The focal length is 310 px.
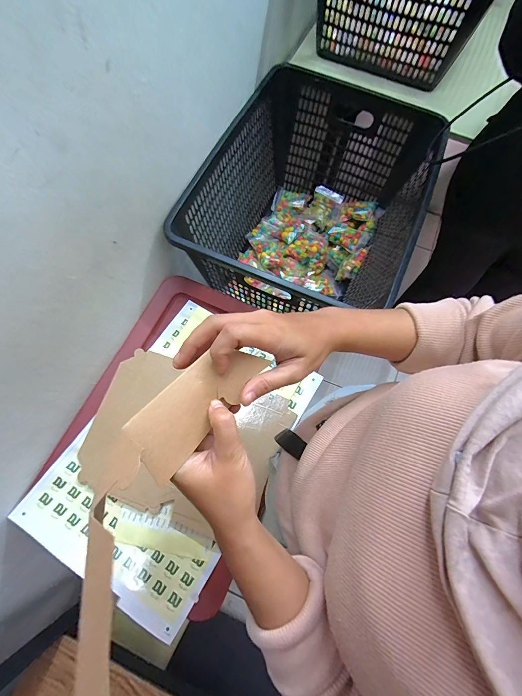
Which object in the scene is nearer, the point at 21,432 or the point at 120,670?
the point at 21,432

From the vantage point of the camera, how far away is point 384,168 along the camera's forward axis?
85.2 centimetres

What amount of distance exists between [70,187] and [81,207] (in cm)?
2.8

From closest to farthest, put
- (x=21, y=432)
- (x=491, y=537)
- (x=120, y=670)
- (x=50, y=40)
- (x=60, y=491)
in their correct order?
(x=491, y=537)
(x=50, y=40)
(x=21, y=432)
(x=60, y=491)
(x=120, y=670)

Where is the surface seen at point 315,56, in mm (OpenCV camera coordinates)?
(139, -752, 807)

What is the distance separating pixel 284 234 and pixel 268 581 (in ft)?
2.73

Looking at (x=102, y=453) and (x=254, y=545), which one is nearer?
(x=254, y=545)

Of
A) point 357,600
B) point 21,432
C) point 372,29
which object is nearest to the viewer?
point 357,600

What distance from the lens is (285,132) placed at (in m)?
0.87

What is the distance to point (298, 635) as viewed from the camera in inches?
9.13

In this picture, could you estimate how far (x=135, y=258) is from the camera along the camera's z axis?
1.791 feet

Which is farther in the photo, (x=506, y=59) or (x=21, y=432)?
(x=506, y=59)

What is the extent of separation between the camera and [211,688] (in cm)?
64.2

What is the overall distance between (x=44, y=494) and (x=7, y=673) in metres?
0.26

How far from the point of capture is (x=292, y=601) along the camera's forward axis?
240mm

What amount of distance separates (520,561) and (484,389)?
0.09 metres

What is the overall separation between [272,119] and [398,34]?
32.2cm

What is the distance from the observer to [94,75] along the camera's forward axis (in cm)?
34.2

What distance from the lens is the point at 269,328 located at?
24.1 centimetres

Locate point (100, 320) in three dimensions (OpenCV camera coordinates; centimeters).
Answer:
(-26.9, -4.6, 52.4)

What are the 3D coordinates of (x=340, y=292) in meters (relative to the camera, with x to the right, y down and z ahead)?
(0.226, -0.157, 0.892)

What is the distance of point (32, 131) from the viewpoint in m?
0.30

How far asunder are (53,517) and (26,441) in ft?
0.47
